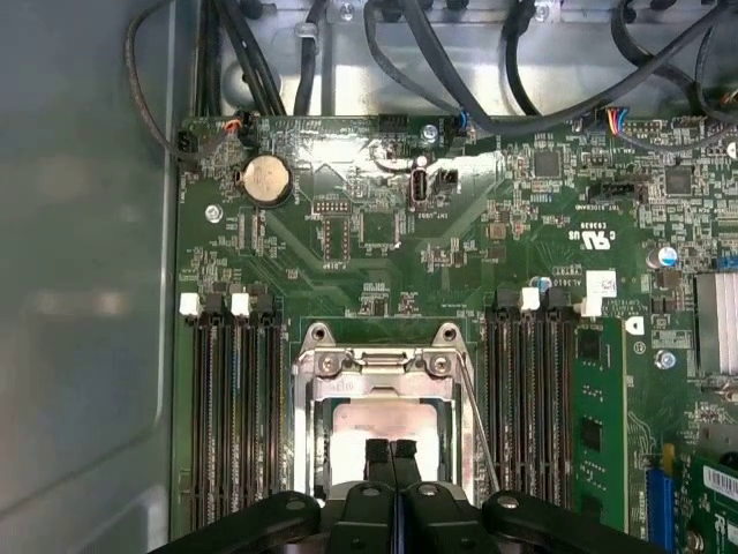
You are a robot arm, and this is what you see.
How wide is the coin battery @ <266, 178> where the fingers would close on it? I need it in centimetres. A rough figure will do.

Around 2 cm across.

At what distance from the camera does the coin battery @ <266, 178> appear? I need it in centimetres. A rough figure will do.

Estimated at 19 cm.

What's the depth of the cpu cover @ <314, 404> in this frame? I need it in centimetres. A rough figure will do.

The depth is 19 cm.

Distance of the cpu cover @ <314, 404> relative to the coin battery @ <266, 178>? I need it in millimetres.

Looks like 97 mm.

